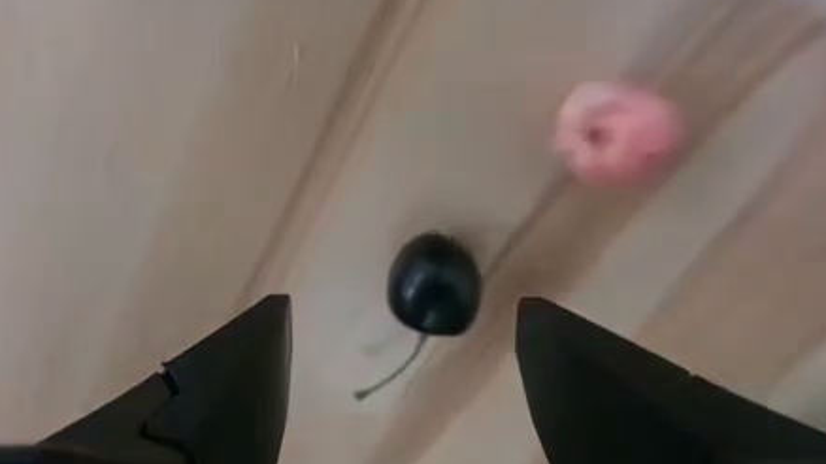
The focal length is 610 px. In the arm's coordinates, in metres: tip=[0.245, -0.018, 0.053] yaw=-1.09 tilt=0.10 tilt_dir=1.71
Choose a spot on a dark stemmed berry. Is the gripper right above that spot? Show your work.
Dark stemmed berry: pixel (434, 283)
Where the gripper would land: (409, 217)
Offset right in the image ≈ 0.006 m
Offset up in the image ≈ -0.010 m
Image right, in the arm's axes = (cos(yaw), sin(yaw)) = (cos(-1.09), sin(-1.09)) = (0.462, -0.887)
Image up, in the arm's axes = (-sin(yaw), cos(yaw)) = (0.887, 0.462)
Move = offset right × image right + offset up × image up = 0.006 × (0.462, -0.887) + (-0.010) × (0.887, 0.462) = (-0.006, -0.010) m
New position = tip + move = (0.245, -0.018) + (-0.006, -0.010) = (0.239, -0.028) m
Length of the move = √((-0.006)² + (-0.010)²) = 0.012 m
Lined up (within 0.02 m)? 0.012 < 0.02, so yes
